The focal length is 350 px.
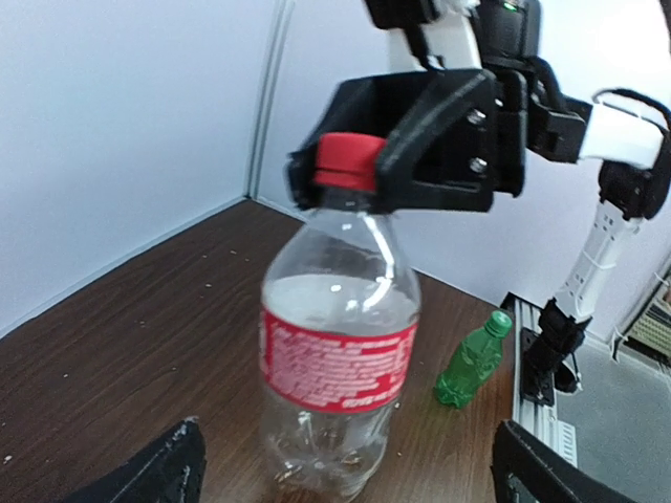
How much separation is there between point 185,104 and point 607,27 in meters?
0.83

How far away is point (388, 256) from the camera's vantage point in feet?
0.40

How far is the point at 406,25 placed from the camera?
144mm

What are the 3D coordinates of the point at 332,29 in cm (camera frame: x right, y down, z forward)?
(-2.6, -51.6, 66.9)

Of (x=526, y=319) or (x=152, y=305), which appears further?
(x=526, y=319)

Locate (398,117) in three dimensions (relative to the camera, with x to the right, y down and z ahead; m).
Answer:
(0.027, -0.071, 0.163)

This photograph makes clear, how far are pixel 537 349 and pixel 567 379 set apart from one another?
10.7cm

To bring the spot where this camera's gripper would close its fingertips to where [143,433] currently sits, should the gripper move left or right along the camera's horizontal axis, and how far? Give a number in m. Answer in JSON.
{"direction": "left", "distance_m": 0.232}

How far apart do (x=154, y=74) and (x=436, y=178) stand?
0.56 metres

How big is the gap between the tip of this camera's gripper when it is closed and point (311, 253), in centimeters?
6.4

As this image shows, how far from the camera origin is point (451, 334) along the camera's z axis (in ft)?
2.02

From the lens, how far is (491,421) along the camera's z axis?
462 millimetres

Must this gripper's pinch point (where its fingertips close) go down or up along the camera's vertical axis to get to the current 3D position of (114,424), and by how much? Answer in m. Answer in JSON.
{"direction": "down", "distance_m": 0.136}

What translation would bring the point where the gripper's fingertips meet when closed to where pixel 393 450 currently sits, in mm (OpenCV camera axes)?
(61, 182, 303)

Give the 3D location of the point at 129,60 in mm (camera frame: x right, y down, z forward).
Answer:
(-336, -316, 419)

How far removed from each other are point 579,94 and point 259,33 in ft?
2.26

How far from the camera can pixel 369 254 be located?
0.393 ft

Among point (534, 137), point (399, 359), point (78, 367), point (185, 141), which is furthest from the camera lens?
point (185, 141)

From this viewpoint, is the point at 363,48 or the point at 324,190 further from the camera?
the point at 363,48

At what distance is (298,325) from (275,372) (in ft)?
0.08

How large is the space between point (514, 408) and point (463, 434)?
11.9cm

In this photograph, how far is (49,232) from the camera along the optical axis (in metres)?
0.41

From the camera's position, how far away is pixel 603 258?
42.2 cm

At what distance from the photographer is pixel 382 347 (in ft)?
0.37

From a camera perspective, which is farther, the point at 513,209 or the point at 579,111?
the point at 513,209

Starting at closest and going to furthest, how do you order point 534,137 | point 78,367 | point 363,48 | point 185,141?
1. point 534,137
2. point 78,367
3. point 185,141
4. point 363,48

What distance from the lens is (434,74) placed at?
14.1cm
